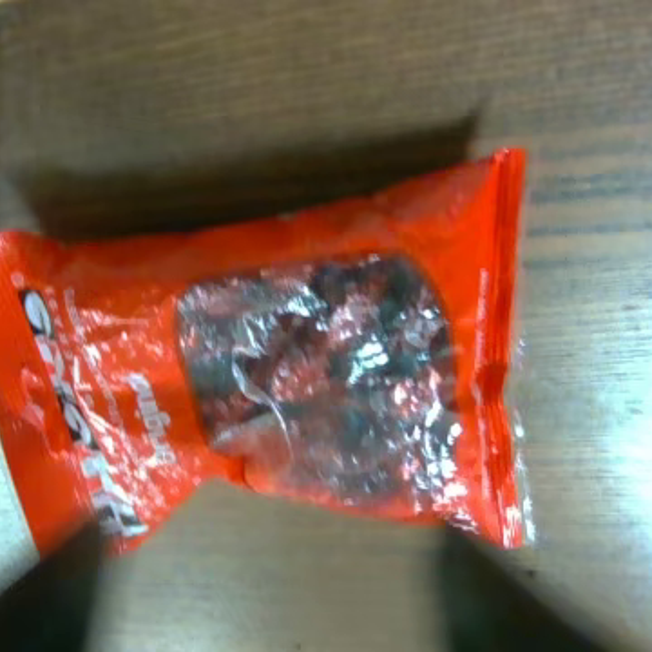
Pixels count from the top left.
(1) Up or down from the gripper's aim in the wrist cam: how far to the packet at (268,354)?
Solution: Up 0.5 centimeters.
